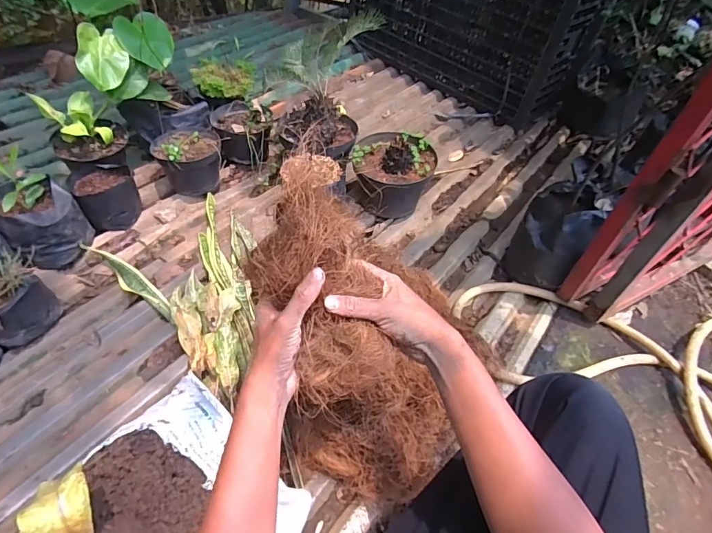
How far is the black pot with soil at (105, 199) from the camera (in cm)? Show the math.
Opposite edges: (98, 166), (113, 231)
True size ≈ 16.1 cm
Size in the image = √((113 − 98)² + (231 − 166)²) = 67 px
Focal length ≈ 430 px
Depth = focal length × true size ÷ size in the image = 430 × 16.1 ÷ 67 = 103.3 cm
